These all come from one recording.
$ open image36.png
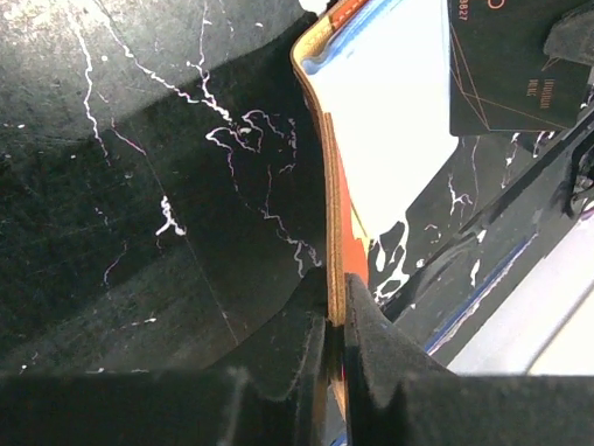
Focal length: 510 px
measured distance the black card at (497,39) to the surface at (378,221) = 3.3 inches
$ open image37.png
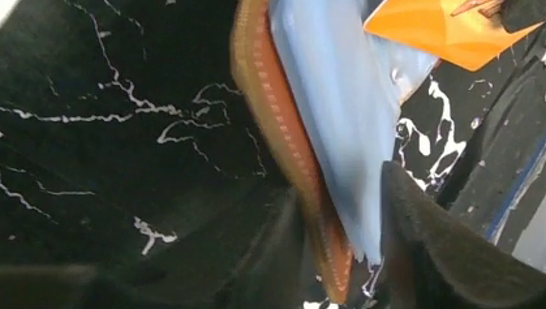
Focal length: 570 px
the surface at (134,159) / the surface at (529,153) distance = 10.7 inches
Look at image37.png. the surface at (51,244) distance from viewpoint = 5.4 inches
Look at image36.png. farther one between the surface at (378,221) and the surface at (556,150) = the surface at (556,150)
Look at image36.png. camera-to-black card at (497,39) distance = 7.3 inches
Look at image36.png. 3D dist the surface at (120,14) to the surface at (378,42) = 3.1 inches
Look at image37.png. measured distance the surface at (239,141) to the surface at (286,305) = 2.3 inches
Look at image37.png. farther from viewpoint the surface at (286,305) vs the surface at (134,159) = the surface at (134,159)
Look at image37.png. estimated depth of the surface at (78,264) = 5.7 inches
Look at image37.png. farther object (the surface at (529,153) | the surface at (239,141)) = the surface at (529,153)
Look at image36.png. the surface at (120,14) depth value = 4.7 inches
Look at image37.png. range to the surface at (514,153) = 12.6 inches
